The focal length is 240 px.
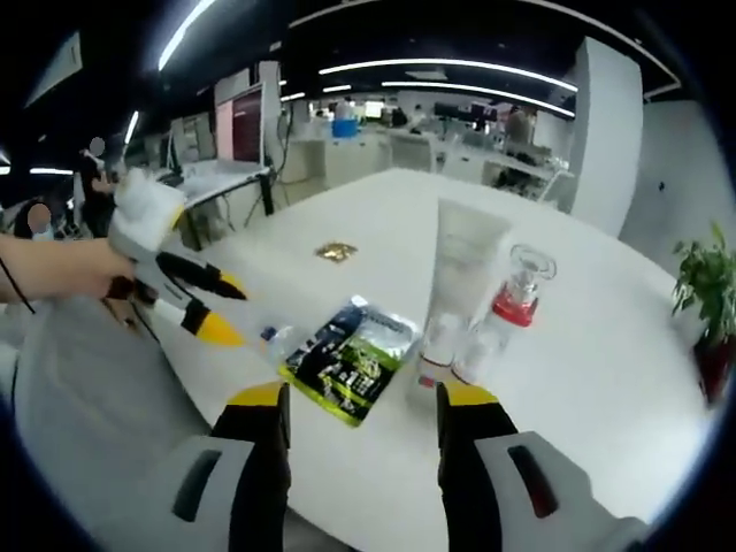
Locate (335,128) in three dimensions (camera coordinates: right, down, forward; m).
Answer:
(-0.363, -1.882, 2.651)

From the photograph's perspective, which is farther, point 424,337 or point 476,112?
point 476,112

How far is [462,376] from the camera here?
0.163m

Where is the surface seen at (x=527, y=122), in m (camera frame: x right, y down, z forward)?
(2.685, -2.550, 2.721)

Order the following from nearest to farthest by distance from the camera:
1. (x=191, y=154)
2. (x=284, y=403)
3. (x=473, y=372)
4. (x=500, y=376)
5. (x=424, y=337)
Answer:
(x=284, y=403), (x=473, y=372), (x=424, y=337), (x=500, y=376), (x=191, y=154)

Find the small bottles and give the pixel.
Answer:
[443,345]

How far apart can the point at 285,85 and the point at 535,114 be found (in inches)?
196.83

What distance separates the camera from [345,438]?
198 millimetres

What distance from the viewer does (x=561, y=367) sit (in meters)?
0.237

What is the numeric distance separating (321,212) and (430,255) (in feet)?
1.123

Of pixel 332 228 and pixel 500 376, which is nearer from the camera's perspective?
pixel 500 376

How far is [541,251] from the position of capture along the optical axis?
49.1 centimetres

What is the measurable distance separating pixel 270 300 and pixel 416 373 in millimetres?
255

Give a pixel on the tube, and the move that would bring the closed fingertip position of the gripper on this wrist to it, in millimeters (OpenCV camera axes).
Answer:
[466, 262], offset (69, -67, 51)

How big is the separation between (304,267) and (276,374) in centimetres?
22.0

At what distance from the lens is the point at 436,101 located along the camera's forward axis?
12.292 feet

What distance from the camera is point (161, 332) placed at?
291mm

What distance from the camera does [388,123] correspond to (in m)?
4.257

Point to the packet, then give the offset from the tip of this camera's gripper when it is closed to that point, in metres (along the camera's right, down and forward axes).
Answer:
[351,357], offset (-0.026, 0.038, 0.148)

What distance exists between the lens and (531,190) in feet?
8.095
